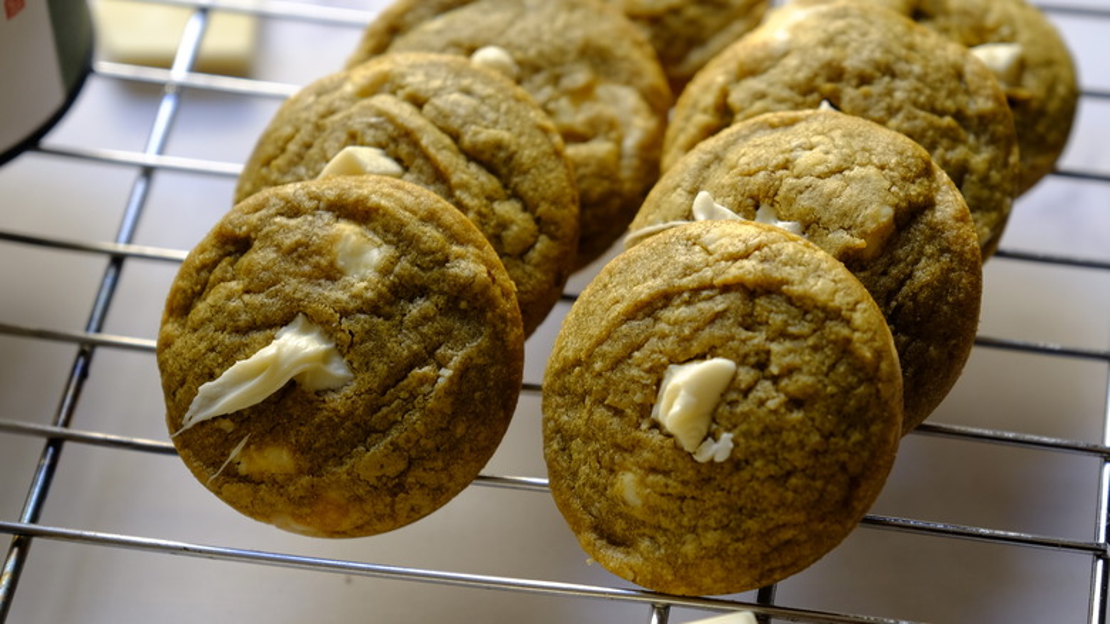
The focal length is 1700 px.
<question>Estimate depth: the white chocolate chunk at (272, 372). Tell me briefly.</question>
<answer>Close to 31.4 cm.</answer>
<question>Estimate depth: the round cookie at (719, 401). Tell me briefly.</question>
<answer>Close to 30.1 cm.</answer>
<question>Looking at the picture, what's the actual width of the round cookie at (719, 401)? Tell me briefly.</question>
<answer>Just about 6.8 cm.</answer>
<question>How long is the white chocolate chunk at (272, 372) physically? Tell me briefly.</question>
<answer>It measures roughly 3.2 cm.</answer>
